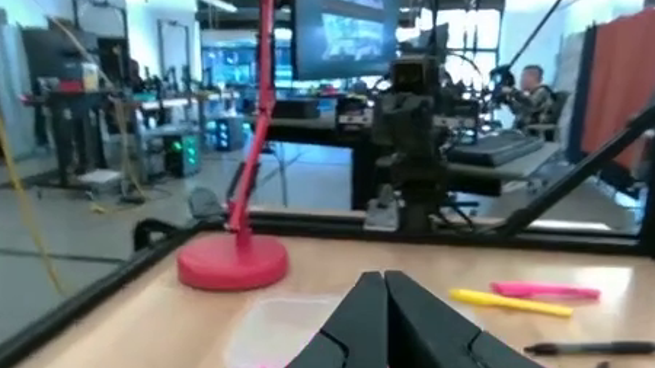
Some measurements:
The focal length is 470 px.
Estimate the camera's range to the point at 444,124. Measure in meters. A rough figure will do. 0.6 metres
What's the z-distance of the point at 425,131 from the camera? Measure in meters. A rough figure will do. 0.6 metres
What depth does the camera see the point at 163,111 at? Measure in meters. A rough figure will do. 5.2 metres
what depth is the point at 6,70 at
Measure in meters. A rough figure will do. 4.8 metres
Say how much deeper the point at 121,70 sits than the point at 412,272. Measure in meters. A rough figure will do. 4.2 metres
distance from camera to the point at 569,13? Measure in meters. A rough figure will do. 5.0 metres
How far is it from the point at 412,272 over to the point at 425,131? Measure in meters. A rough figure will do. 0.2 metres
